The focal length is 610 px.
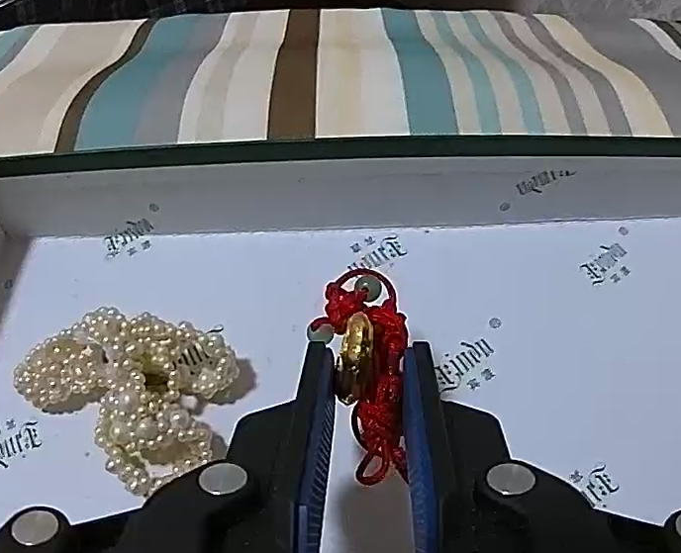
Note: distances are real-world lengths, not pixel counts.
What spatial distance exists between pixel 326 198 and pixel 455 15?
18.1 cm

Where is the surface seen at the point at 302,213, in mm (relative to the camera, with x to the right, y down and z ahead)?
(-11, -19, 179)

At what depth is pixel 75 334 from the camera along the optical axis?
15.0 cm

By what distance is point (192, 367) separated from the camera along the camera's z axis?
14.7 cm

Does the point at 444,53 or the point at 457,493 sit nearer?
the point at 457,493

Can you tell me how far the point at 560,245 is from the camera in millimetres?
182

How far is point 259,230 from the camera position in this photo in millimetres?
184

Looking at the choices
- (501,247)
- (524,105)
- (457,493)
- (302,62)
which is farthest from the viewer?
(302,62)

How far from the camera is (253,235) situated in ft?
0.605

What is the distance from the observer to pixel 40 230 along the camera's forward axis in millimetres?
182

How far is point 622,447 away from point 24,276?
182mm

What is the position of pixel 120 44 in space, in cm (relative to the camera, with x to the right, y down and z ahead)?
(-11.4, -11.6, 28.1)

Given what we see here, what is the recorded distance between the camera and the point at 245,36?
0.277 m

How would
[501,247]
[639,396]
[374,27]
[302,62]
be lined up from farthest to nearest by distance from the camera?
1. [374,27]
2. [302,62]
3. [501,247]
4. [639,396]

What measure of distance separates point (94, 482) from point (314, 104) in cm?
14.8

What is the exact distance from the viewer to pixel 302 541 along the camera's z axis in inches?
2.74

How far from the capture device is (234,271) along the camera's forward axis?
17.7 centimetres

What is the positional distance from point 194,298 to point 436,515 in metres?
0.116

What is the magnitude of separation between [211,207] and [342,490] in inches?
3.50

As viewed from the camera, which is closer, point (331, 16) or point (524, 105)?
point (524, 105)

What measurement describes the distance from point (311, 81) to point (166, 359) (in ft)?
0.417

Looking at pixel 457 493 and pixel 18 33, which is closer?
pixel 457 493

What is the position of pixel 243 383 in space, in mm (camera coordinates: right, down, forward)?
(-26, 28, 157)
